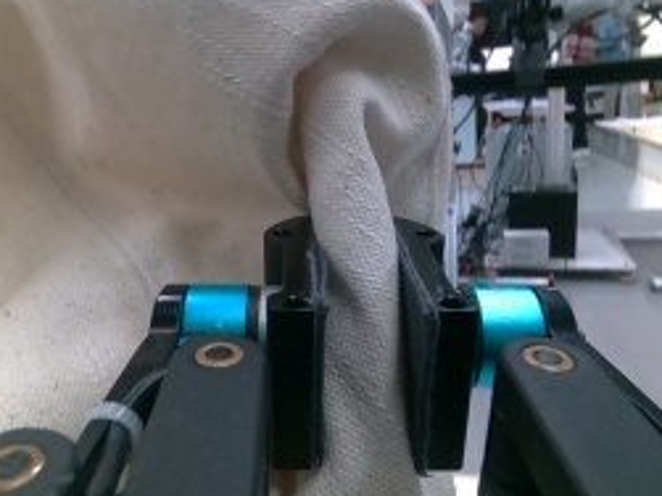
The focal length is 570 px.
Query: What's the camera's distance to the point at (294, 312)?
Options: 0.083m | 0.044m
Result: 0.083m
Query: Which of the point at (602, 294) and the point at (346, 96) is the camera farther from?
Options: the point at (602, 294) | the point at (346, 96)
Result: the point at (602, 294)
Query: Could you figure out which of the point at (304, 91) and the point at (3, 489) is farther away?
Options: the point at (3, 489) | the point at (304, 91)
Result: the point at (304, 91)
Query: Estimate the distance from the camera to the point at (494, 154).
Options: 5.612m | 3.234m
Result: 3.234m
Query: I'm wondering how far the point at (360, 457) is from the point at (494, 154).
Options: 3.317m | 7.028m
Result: 3.317m
